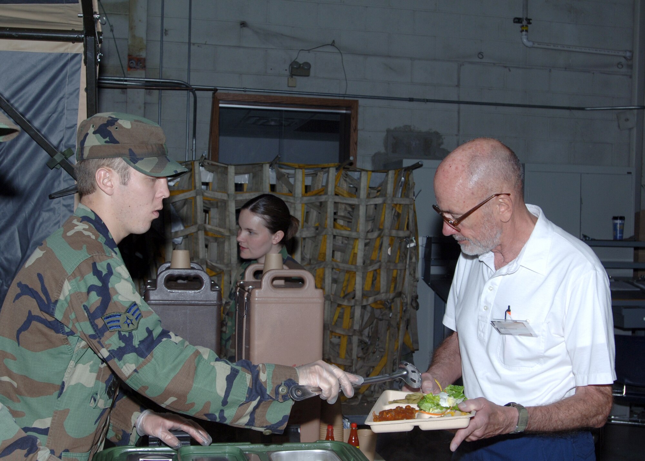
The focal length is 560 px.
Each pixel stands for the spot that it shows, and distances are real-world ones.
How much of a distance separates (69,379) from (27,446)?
0.18m

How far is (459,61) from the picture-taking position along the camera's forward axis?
21.5 feet

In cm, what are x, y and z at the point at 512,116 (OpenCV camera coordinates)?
(227, -135, 669)

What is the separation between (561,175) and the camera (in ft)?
18.9

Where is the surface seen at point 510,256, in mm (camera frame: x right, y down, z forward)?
(666, 93, 1992)

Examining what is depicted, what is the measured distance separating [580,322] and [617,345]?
2.76m

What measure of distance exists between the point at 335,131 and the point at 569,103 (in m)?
2.90

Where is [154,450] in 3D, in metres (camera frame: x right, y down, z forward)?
(-0.50, 0.65, 1.66)

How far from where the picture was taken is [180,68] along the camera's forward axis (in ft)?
19.5

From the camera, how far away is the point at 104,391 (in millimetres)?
1533

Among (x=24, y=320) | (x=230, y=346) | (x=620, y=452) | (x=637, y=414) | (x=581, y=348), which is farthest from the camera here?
(x=637, y=414)

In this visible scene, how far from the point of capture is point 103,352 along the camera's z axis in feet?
4.60

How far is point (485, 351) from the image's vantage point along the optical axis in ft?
6.53

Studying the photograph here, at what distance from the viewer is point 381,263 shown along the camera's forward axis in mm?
5305

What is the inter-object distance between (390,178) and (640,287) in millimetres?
2390

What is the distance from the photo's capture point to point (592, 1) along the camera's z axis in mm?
6848

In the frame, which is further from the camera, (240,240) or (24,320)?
(240,240)

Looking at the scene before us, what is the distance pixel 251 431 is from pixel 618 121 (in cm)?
636

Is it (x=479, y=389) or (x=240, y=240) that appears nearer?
(x=479, y=389)

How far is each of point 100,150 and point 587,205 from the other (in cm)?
543

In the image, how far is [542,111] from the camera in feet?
22.1

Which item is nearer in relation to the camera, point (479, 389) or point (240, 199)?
point (479, 389)

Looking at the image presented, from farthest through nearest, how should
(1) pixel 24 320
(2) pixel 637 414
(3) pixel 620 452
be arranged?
1. (2) pixel 637 414
2. (3) pixel 620 452
3. (1) pixel 24 320
